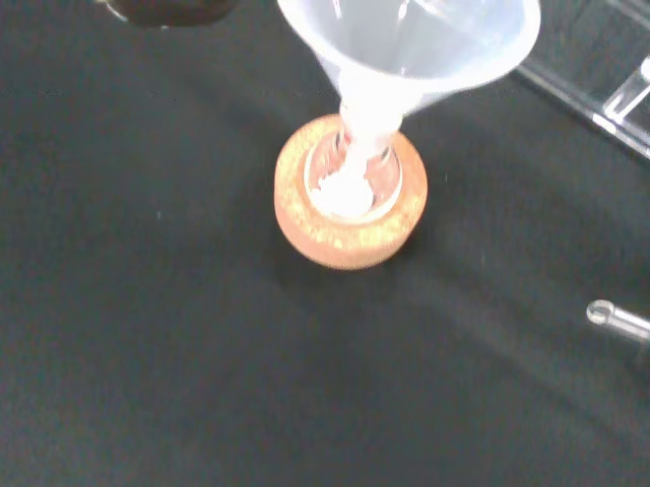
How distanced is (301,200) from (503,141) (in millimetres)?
137

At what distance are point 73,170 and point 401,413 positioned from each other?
0.695ft

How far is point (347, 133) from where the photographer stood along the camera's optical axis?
0.266m

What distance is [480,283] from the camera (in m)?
0.335

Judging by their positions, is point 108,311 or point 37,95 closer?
point 108,311

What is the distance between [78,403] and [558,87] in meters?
0.324

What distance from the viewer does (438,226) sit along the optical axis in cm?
34.4

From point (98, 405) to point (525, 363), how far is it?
21.2cm

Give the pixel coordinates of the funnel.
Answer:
(406, 46)

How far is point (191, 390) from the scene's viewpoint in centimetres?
29.9

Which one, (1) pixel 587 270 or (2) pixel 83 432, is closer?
(2) pixel 83 432

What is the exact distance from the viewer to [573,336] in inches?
13.01

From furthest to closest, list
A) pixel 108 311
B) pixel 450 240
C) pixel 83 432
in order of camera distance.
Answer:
1. pixel 450 240
2. pixel 108 311
3. pixel 83 432

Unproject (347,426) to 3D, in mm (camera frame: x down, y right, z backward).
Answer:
(88, 10, -301)

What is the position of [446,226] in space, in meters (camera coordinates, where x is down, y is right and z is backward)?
(-0.010, 0.066, -0.345)

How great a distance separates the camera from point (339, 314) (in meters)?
0.320

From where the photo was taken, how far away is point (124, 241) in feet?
1.053

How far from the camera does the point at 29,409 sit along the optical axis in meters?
0.288

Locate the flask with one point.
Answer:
(350, 183)
